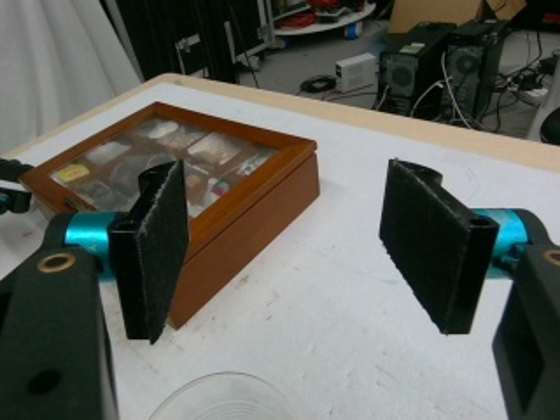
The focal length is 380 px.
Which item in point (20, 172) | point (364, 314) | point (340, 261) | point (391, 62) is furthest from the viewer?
point (391, 62)

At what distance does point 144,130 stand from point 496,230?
44.1 cm

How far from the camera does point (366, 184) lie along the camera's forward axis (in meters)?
0.400

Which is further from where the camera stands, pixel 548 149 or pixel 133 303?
pixel 548 149

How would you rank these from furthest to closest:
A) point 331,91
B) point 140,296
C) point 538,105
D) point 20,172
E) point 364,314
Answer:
1. point 331,91
2. point 538,105
3. point 20,172
4. point 364,314
5. point 140,296

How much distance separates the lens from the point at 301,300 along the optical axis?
0.301 metres

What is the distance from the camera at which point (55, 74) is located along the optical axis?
1.559m

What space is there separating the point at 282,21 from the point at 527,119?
5.785 ft

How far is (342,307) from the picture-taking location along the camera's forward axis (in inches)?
11.49

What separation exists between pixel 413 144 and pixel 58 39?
1.679 m

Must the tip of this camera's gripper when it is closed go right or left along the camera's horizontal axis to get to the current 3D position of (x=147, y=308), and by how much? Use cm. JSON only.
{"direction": "left", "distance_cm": 2.9}

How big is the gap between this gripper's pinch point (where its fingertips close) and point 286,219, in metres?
0.246

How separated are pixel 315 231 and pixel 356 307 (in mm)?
88

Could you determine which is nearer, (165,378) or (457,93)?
(165,378)

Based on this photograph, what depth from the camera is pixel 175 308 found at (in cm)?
28.3

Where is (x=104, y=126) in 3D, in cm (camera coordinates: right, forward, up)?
(-28.9, 60.6, 13.7)

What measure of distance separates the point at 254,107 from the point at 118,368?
41.7 cm

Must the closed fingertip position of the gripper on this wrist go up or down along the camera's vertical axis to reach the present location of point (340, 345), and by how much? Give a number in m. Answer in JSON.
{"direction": "down", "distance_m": 0.088}

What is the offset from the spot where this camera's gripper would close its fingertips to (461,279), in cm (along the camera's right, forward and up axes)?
(3.5, -3.3, -0.8)

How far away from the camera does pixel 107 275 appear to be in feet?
0.257

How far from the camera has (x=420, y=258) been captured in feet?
0.310

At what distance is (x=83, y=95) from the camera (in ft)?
5.543

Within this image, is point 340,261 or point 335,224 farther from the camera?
point 335,224

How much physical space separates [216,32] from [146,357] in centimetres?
147.8

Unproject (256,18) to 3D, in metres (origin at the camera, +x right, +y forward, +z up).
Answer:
(-0.153, 2.407, 1.220)

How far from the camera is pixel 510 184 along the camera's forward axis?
0.371 m

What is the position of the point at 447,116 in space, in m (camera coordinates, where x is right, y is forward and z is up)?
(0.704, 1.654, 0.397)
